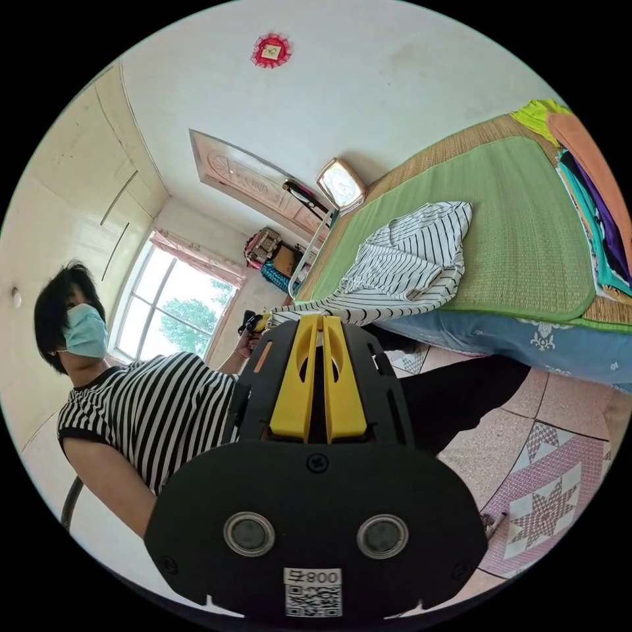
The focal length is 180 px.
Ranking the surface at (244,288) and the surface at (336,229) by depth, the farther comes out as the surface at (244,288).
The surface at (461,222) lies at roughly 1.3 ft from the camera.
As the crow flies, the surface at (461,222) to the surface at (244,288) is 10.9 ft.
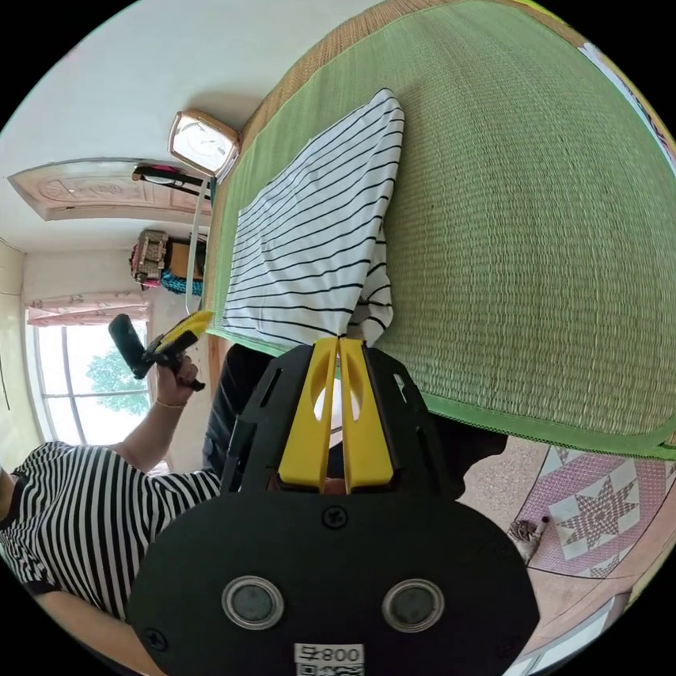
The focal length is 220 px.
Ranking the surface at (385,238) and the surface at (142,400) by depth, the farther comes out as the surface at (142,400).
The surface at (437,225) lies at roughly 0.6 ft from the camera.
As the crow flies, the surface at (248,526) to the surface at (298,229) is 1.3 ft.
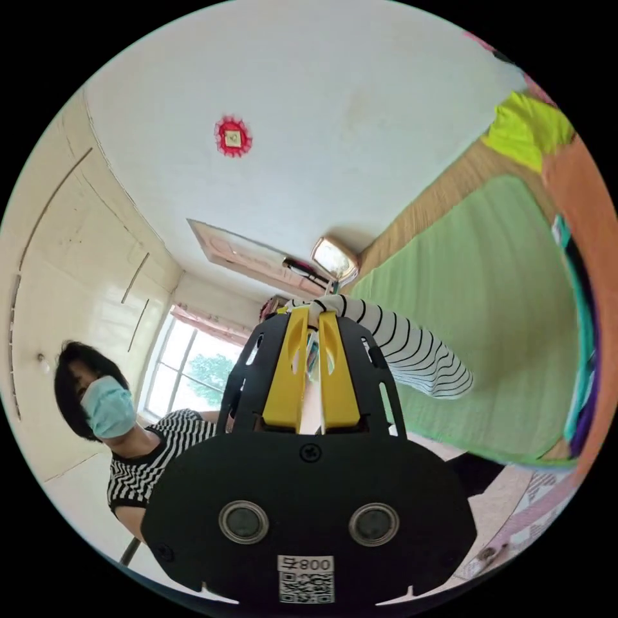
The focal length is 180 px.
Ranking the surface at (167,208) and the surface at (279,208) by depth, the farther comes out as the surface at (167,208).
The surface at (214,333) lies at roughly 10.2 ft from the camera.
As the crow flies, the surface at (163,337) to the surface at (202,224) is 9.1 ft.
